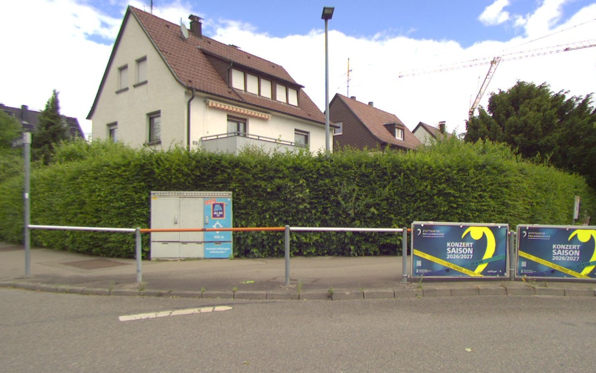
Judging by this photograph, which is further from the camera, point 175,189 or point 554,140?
point 554,140

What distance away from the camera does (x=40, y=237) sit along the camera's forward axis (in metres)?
12.9

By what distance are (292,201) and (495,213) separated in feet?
17.7

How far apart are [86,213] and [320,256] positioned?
20.8 ft

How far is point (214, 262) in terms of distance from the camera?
9.31 metres

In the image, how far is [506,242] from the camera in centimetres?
714

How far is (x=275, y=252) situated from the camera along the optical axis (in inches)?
405

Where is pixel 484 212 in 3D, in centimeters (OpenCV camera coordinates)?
(489, 64, 1035)

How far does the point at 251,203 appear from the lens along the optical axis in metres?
10.3

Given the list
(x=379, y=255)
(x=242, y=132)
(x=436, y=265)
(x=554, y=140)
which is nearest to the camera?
(x=436, y=265)

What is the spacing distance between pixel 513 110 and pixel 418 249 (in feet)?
57.9

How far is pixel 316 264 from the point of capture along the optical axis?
8733mm

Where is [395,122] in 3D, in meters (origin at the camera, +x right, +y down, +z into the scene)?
(8.27, -5.15, 34.01)

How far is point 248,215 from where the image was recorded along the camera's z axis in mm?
10274

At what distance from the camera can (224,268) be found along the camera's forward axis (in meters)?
8.36

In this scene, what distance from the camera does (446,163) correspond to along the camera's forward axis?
34.6 ft

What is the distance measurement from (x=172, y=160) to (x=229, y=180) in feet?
4.83

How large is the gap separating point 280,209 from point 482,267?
500 cm

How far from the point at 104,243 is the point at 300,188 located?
526cm

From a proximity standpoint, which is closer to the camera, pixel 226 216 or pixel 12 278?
pixel 12 278

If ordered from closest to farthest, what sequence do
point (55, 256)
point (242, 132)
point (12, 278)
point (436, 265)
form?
point (436, 265) → point (12, 278) → point (55, 256) → point (242, 132)

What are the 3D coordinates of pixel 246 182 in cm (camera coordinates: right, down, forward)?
(-128, -9, 1032)

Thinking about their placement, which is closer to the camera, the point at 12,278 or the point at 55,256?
the point at 12,278
